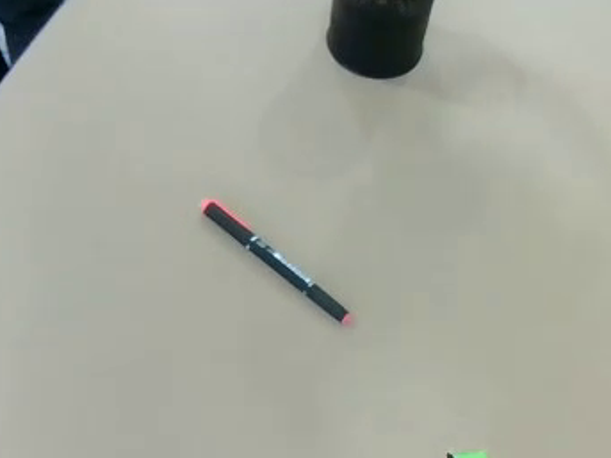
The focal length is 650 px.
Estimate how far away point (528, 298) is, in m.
0.444
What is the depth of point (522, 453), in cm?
41.1
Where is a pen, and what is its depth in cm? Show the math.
Location: (212, 207)
Endpoints: (203, 202), (350, 323)
Size in pixels = sqrt((350 - 203)^2 + (323 - 202)^2) = 190 px
Physical size: about 13.7 cm
Distance from the camera = focal length * physical size / size in pixels = 650 * 13.7 / 190 = 46.9 cm
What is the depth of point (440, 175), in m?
0.476
